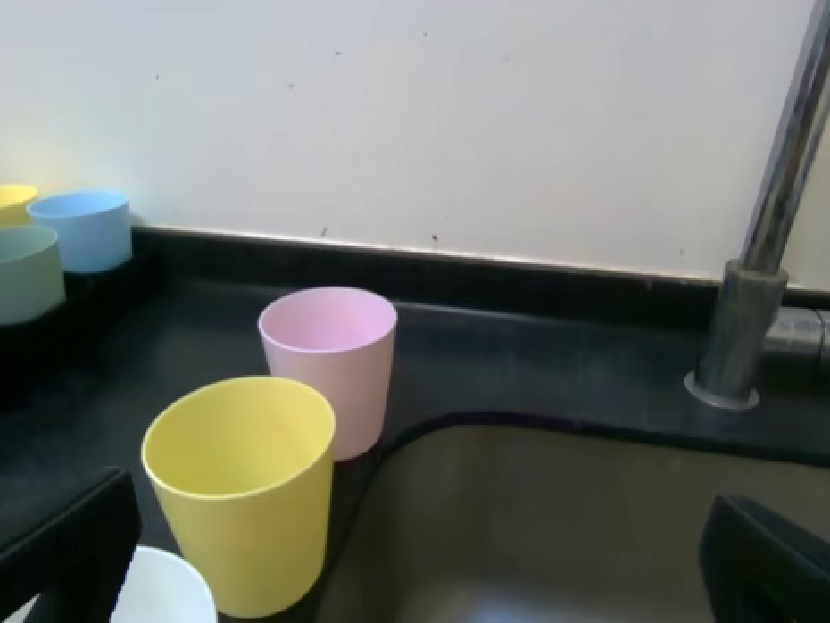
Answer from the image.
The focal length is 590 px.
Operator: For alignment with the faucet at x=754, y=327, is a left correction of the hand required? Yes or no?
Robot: No
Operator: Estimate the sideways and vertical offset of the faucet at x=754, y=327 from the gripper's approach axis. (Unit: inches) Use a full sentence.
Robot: In the gripper frame, pointing the fingers straight at the faucet at x=754, y=327 calls for a shift of 8.3 inches to the right and 4.6 inches down.
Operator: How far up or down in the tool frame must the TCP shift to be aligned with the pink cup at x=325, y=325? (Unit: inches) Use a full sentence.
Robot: For the arm to point straight at the pink cup at x=325, y=325, its up/down shift in the tool frame is 4.2 inches down.
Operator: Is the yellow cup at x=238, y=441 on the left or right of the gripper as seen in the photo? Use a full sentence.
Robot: Compared with the jaws, the yellow cup at x=238, y=441 is off to the left.
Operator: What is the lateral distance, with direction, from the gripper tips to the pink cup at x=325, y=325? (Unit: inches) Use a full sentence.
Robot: The horizontal offset in the image from the tool tip to the pink cup at x=325, y=325 is 2.5 inches to the left.
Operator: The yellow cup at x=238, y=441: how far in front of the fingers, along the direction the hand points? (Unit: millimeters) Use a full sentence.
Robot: Along the gripper's pointing direction, the yellow cup at x=238, y=441 lies ahead of the fingertips by 138 millimeters.
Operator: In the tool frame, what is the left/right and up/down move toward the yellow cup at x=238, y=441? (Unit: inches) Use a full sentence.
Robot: The in-plane displacement from the gripper axis to the yellow cup at x=238, y=441 amounts to 3.5 inches to the left and 4.4 inches down.
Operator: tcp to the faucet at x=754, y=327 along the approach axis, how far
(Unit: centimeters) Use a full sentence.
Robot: Projected onto the approach axis, the distance from the fingertips to the faucet at x=754, y=327 comes to 25.6 centimeters.
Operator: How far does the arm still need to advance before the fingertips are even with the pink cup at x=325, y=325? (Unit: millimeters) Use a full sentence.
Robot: The axial distance from the jaws to the pink cup at x=325, y=325 is 237 millimeters.
